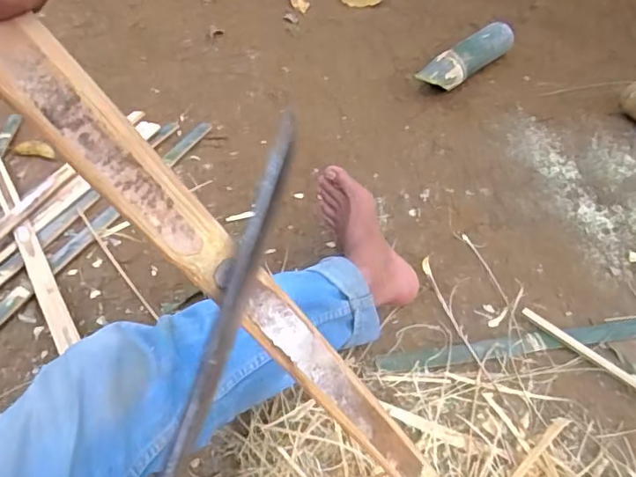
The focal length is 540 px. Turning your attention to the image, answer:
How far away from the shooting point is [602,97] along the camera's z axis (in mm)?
1157

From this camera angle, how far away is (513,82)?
1.212 m

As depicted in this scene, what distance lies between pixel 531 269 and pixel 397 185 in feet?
0.929

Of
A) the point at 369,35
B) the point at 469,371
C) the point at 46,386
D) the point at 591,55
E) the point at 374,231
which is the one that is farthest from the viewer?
the point at 369,35

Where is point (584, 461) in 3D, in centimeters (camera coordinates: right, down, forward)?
(31.4, 26.3, 64.3)

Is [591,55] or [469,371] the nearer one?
[469,371]

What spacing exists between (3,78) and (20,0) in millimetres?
35

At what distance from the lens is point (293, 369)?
384 mm

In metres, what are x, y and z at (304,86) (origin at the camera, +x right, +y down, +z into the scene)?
(-0.031, -0.347, 1.245)

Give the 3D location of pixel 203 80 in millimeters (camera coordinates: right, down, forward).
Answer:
(-273, -375, 1293)

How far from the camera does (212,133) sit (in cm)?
113.1

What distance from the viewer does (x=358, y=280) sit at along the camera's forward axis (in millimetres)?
735

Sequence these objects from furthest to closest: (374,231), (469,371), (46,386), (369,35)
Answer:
1. (369,35)
2. (374,231)
3. (469,371)
4. (46,386)

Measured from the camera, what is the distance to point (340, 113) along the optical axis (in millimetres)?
1166

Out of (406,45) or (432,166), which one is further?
(406,45)

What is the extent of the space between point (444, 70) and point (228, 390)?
2.812 ft

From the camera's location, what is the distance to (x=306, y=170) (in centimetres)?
100.7

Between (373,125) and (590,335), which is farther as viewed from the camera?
(373,125)

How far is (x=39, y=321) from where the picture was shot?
2.675 ft

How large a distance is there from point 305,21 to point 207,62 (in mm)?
314

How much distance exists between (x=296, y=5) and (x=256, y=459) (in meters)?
1.263

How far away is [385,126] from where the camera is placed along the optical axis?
3.691 feet

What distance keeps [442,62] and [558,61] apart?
0.314 m
